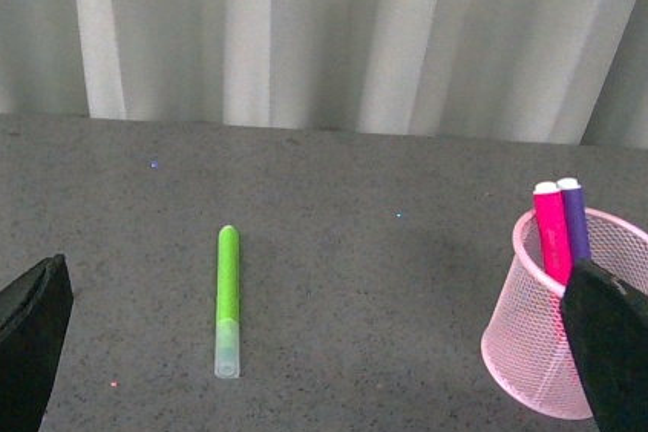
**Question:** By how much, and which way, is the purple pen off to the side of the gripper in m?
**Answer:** Right 0.17 m

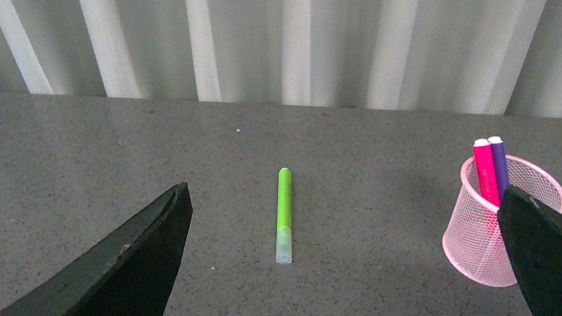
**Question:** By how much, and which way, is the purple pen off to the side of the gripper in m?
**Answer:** Right 0.16 m

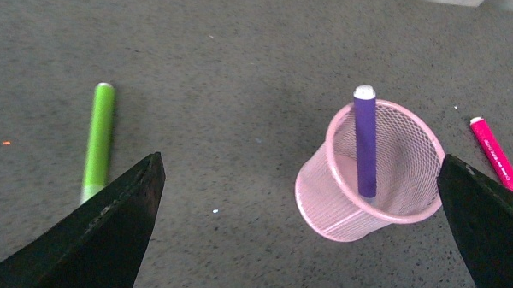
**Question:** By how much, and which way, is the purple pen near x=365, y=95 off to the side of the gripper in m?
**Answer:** Right 0.06 m

